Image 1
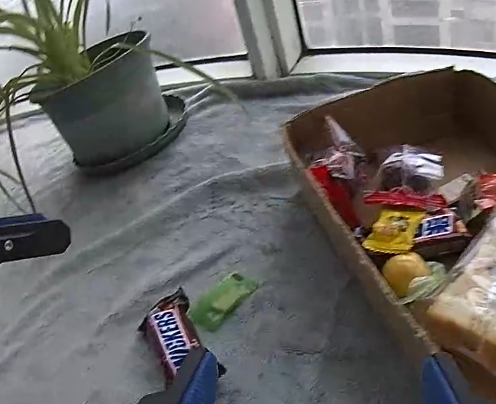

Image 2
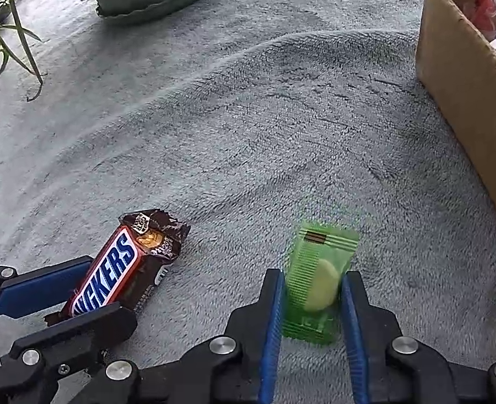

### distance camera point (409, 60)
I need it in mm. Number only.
158

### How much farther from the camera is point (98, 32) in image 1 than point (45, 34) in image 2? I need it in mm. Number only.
262

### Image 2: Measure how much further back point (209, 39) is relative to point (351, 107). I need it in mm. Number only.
55

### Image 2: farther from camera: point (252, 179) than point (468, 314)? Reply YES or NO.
YES.

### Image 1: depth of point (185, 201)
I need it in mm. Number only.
351

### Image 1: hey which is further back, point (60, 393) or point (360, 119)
point (360, 119)

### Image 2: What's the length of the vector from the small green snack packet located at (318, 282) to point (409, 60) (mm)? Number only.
130

